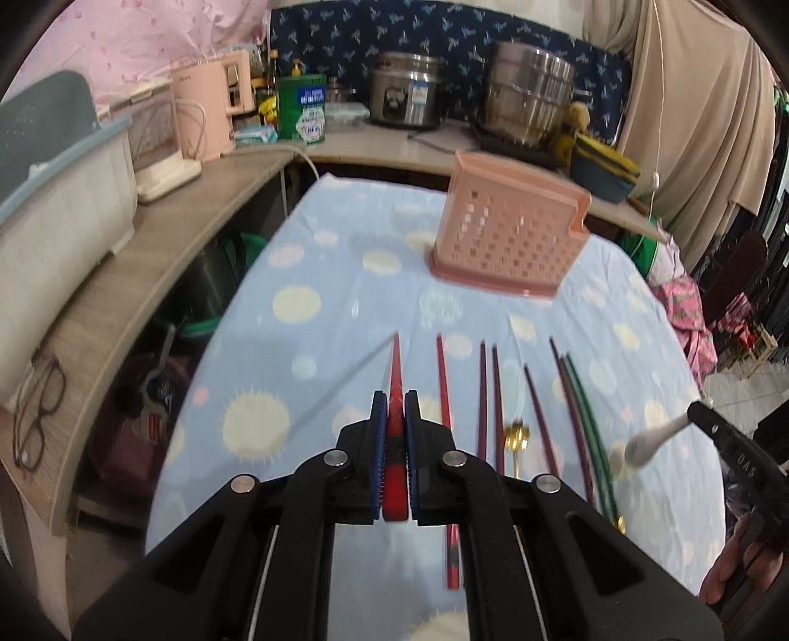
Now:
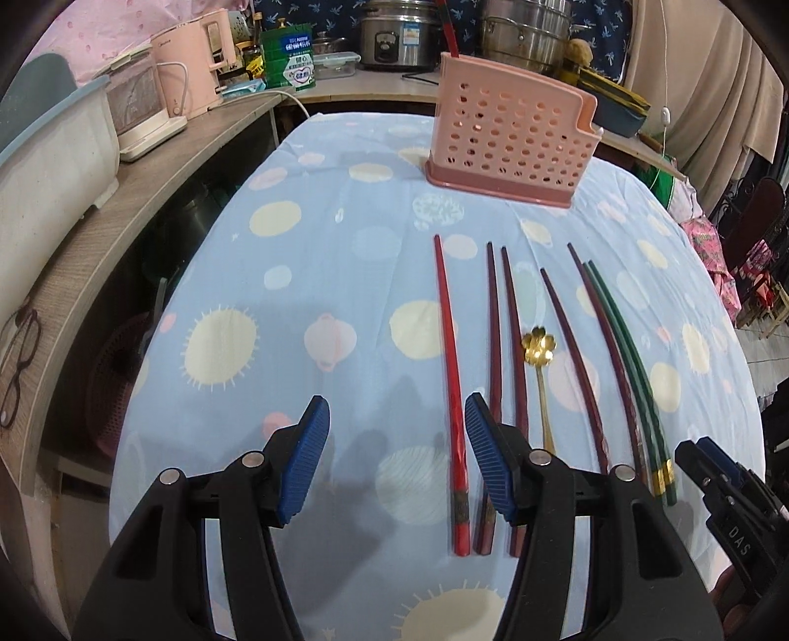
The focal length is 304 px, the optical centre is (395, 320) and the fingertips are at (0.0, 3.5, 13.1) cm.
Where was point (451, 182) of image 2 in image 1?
[452, 274]
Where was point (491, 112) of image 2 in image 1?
[494, 218]
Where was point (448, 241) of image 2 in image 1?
[448, 340]
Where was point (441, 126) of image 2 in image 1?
[448, 227]
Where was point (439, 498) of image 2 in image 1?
[436, 548]
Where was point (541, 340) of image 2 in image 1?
[519, 431]
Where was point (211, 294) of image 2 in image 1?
[242, 375]
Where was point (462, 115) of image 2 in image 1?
[469, 219]
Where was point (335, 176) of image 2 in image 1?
[349, 262]
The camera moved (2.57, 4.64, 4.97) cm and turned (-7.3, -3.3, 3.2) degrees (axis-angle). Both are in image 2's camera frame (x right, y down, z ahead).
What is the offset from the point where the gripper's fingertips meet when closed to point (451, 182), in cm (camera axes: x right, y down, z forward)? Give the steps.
In image 1: (452, 274)
Lens distortion: too large to triangulate
Estimated depth ≈ 30.4 cm
Right of the camera ≈ 6.1 cm
Down from the camera ≈ -15.1 cm
Offset = (right, down, depth) - fingertips = (6.1, -15.1, 30.4) - (0.0, 3.5, 13.1) = (6.1, -18.6, 17.3) cm
Between the fingers? no
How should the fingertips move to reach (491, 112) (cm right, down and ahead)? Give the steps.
In image 1: (494, 218)
Lens distortion: too large to triangulate
Estimated depth ≈ 22.9 cm
Right of the camera ≈ 9.1 cm
Down from the camera ≈ -19.7 cm
Offset = (right, down, depth) - fingertips = (9.1, -19.7, 22.9) - (0.0, 3.5, 13.1) = (9.1, -23.2, 9.8) cm
Between the fingers? no
